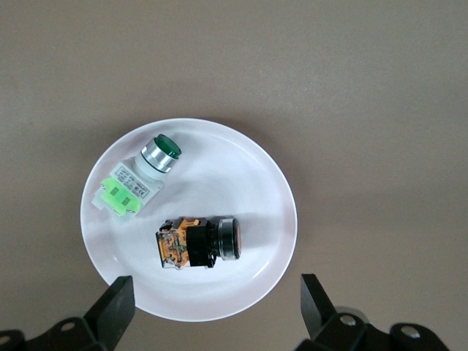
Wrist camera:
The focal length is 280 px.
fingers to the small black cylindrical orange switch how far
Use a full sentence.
Distance from the claw tips to the small black cylindrical orange switch is estimated at 70 millimeters.
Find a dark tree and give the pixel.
The camera can't see the dark tree from here.
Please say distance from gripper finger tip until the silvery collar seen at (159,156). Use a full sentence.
The silvery collar seen at (159,156) lies roughly 106 millimeters from the fingertips.
